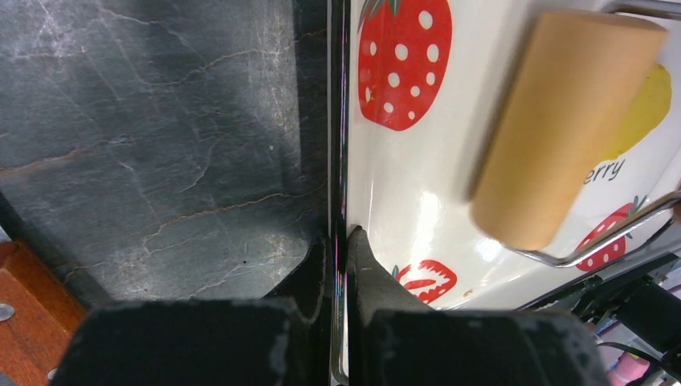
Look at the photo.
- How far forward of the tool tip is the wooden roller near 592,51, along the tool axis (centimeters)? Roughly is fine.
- about 3 cm
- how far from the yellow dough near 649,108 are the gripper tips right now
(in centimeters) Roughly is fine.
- about 20 cm
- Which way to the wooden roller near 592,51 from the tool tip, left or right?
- right
